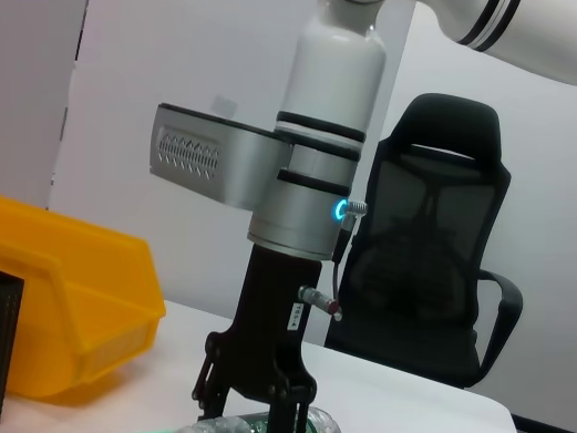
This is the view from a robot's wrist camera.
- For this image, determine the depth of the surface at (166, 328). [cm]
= 76.6
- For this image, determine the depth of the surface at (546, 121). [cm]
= 257.7
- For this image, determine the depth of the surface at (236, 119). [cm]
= 86.1
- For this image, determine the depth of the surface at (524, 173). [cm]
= 261.7
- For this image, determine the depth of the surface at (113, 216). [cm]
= 89.0
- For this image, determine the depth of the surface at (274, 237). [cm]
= 41.0
